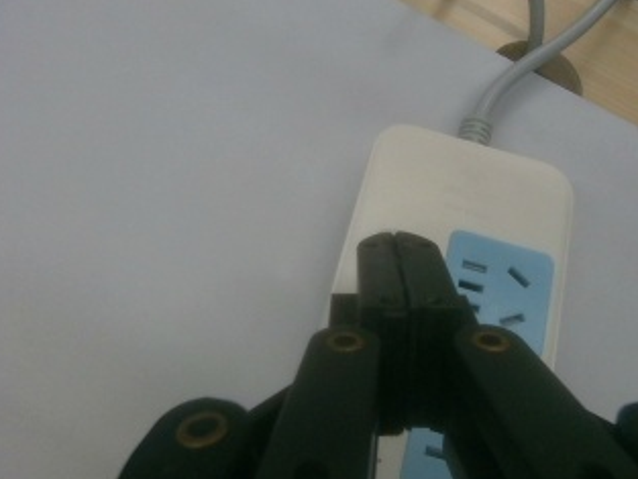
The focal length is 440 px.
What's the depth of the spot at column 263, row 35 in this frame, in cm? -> 20
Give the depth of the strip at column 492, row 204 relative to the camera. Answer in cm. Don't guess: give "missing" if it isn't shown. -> 14
